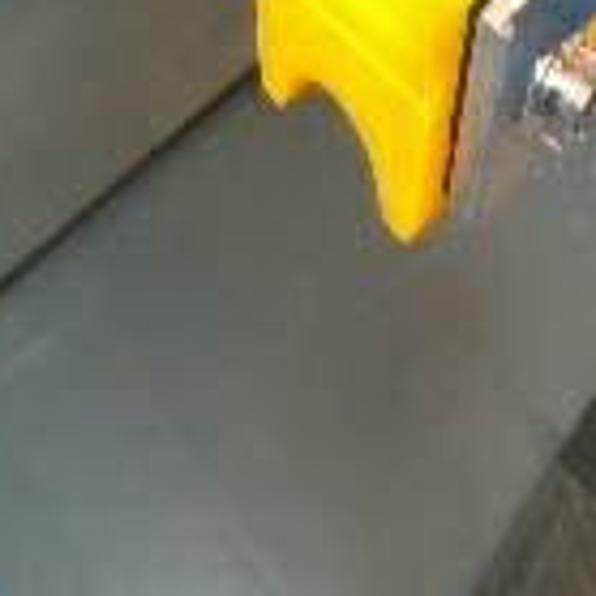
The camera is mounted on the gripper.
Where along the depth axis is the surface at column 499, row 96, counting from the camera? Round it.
0.10 m
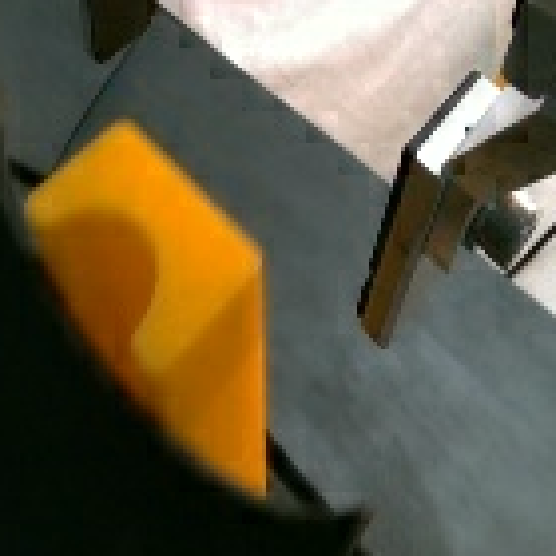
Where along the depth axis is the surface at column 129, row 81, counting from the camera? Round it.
0.52 m
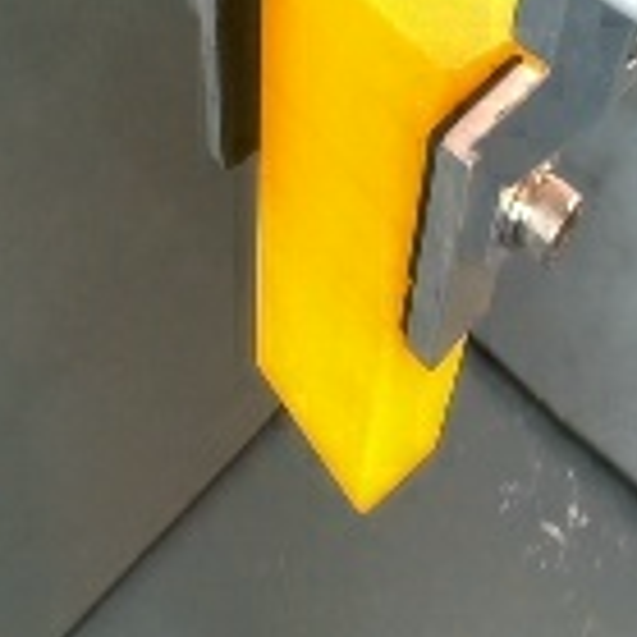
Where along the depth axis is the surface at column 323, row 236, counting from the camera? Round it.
0.16 m
